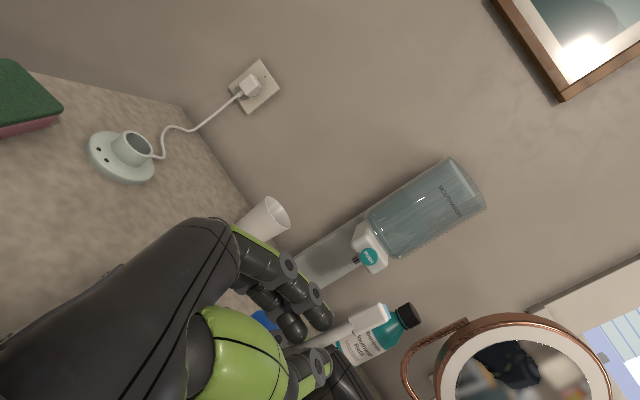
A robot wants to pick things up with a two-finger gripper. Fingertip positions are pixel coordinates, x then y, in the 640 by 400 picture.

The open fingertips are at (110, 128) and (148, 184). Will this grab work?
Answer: Yes

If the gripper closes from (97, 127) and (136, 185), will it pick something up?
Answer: Yes

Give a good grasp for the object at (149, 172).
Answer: [[95, 128], [145, 184]]

